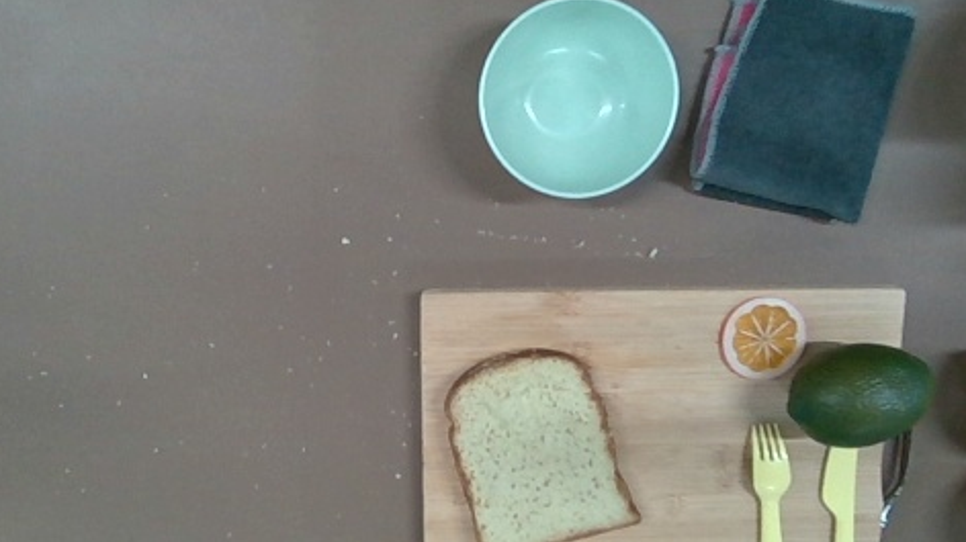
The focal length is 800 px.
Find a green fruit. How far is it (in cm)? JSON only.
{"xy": [858, 393], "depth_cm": 48.5}
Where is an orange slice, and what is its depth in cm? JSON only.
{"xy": [764, 334], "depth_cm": 53.4}
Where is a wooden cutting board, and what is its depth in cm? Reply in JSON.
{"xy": [682, 414], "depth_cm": 55.1}
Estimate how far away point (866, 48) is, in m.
0.502
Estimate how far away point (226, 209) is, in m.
0.546
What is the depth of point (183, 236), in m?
0.550
